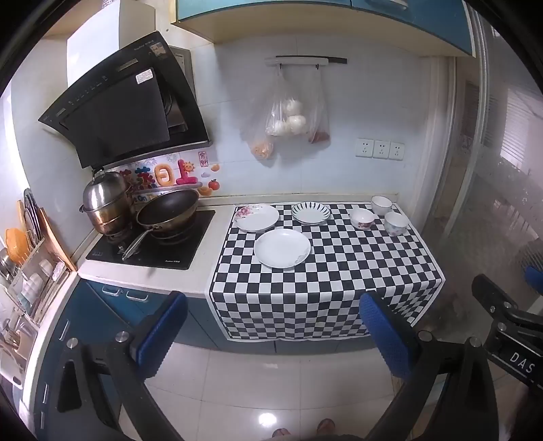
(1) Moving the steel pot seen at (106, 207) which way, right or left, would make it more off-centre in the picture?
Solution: Left.
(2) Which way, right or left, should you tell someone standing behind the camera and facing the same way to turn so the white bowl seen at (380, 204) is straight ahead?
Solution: Right.
